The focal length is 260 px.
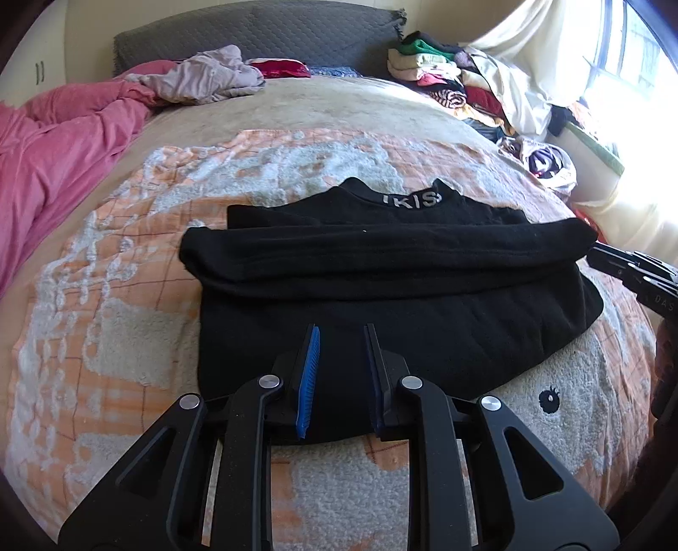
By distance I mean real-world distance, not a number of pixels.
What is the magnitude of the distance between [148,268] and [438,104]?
5.245 feet

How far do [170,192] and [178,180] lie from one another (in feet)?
0.099

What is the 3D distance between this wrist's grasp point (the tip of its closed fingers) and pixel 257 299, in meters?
0.061

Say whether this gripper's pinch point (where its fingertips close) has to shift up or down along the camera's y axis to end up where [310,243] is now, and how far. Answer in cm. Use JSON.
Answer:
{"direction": "up", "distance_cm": 5.2}

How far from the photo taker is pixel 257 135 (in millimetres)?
443

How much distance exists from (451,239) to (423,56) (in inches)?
65.31

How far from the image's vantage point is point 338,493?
0.111m

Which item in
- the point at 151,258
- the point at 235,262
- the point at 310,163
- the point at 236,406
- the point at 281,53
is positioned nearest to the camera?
the point at 236,406

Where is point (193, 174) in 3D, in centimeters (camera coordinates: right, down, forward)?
(-20.9, -13.9, 31.8)

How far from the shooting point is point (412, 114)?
2.393 ft

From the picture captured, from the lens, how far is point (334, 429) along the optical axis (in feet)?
0.401

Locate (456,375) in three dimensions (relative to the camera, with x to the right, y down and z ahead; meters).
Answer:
(0.075, 0.066, 0.143)

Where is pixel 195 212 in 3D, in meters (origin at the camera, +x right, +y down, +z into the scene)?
(-0.158, -0.065, 0.255)

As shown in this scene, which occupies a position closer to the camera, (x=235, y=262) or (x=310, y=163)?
(x=235, y=262)

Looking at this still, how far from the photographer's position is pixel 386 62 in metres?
1.443

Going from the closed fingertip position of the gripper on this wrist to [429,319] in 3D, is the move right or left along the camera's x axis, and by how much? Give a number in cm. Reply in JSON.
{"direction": "right", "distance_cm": 6.3}

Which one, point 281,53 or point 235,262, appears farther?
point 281,53

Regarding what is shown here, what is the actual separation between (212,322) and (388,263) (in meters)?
0.123

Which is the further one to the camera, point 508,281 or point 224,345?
point 508,281

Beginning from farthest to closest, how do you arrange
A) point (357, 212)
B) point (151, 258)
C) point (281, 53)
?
point (281, 53), point (357, 212), point (151, 258)

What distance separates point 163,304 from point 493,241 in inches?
11.61

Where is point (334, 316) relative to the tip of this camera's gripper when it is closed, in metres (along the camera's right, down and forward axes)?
(-0.002, -0.006, 0.031)

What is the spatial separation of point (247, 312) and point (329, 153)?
33.1 cm

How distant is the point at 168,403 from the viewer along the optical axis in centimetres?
13.7

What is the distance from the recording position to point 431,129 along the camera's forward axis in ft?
2.094

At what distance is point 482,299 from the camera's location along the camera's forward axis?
0.615 ft

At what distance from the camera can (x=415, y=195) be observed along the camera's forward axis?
1.008 ft
